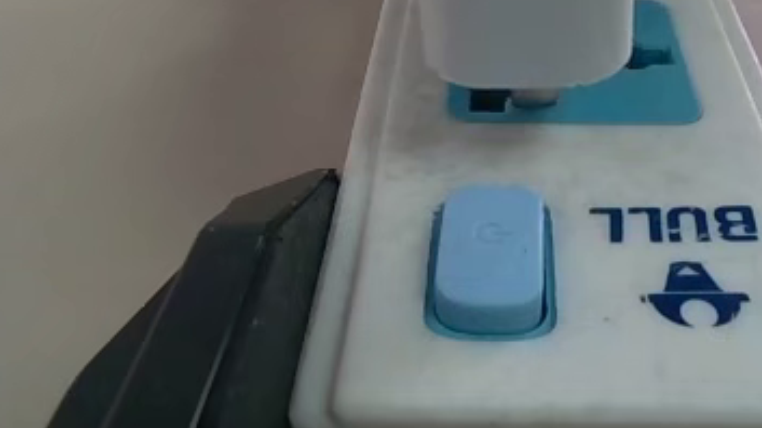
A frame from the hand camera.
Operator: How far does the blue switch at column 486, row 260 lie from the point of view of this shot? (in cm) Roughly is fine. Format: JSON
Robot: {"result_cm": 8}
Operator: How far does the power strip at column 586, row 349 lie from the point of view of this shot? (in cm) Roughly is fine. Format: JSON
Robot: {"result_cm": 8}
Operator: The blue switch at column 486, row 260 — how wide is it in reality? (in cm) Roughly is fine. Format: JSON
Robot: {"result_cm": 1}
